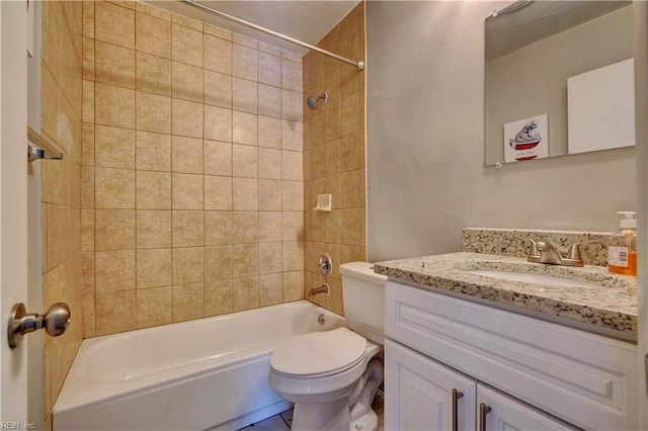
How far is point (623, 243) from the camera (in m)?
0.772
